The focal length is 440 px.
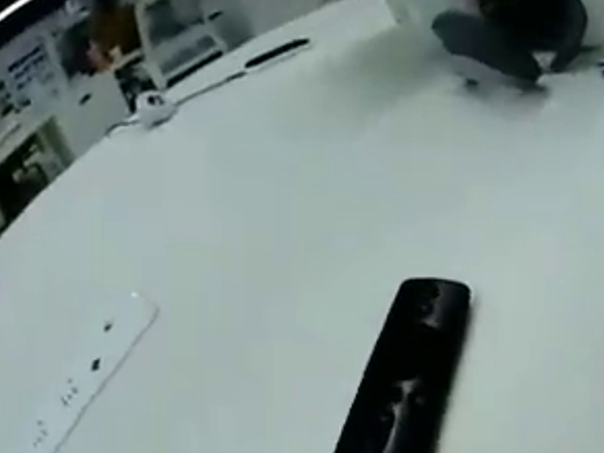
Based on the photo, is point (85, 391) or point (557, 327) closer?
point (557, 327)

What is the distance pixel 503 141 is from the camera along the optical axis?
306mm

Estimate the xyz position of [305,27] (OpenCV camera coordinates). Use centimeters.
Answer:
(-2.0, -41.0, 85.4)

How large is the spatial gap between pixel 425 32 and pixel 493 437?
51.8 cm

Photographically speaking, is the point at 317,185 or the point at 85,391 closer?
the point at 85,391

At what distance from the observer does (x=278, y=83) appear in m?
0.59

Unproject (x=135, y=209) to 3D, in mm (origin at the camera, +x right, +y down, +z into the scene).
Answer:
(-184, -22, 455)

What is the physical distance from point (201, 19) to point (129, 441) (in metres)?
2.58

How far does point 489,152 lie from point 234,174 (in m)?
0.23

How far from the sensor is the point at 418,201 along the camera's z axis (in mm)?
284

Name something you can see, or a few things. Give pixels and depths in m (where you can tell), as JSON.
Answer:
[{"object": "white power strip", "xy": [61, 398]}, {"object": "black remote control", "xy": [391, 429], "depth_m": 0.162}]

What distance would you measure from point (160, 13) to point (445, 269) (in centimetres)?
247.6

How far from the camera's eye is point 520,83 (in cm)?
37.3

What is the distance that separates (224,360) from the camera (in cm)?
24.5

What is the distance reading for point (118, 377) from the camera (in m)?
0.27

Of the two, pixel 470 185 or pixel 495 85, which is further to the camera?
pixel 495 85

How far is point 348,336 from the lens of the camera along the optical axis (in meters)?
0.22

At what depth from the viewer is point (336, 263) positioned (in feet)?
0.88
